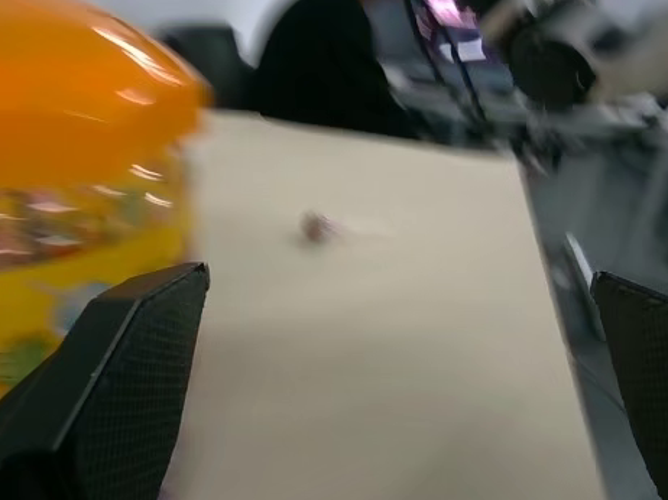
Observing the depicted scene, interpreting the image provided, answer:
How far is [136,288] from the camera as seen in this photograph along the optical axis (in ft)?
0.271

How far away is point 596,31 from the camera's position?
362mm

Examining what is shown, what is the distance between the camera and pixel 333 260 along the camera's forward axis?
1.578 ft

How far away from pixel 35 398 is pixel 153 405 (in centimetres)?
1.8

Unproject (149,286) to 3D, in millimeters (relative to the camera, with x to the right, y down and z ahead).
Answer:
(-26, 5, 83)

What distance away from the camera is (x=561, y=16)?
1.214 feet

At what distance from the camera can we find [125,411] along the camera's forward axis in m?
0.068

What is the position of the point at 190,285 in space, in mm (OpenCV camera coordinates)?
(-23, 6, 93)

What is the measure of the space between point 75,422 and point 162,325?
23 mm

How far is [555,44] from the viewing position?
0.371 m

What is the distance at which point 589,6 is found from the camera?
36.9cm

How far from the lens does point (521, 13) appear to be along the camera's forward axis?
0.381 m

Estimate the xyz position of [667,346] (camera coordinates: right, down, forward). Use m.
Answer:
(0.046, 0.013, 0.076)

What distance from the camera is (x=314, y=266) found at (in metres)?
0.469
